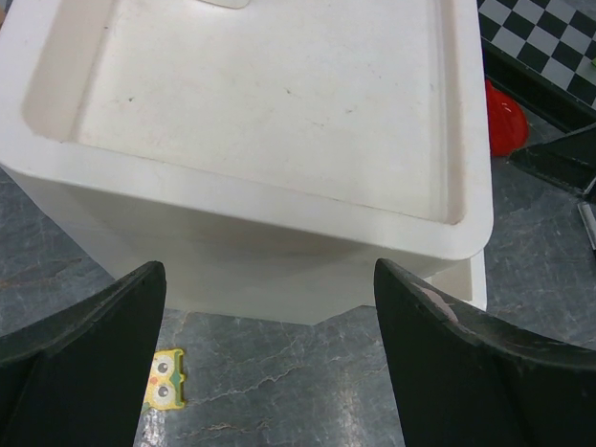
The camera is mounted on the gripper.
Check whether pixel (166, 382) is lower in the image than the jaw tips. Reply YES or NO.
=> YES
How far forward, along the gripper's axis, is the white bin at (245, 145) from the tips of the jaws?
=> about 2.3 in
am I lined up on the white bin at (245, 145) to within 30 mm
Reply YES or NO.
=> YES
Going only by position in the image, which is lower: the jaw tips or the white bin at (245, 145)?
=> the jaw tips
